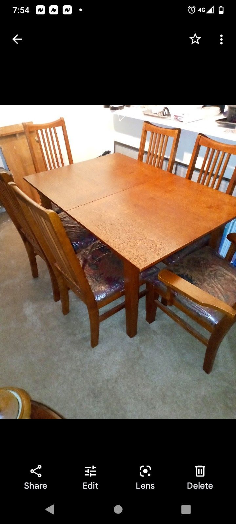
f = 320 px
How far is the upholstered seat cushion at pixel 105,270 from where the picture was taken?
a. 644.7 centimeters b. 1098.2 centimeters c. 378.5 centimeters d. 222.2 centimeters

d

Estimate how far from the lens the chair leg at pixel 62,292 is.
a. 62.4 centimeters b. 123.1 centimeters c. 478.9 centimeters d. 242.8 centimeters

d

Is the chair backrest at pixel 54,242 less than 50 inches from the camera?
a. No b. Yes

a

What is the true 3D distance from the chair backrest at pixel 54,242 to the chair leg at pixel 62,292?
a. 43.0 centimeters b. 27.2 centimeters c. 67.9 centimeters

c

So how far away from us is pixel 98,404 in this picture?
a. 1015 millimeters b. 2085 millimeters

b

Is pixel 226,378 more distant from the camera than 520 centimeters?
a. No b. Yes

a

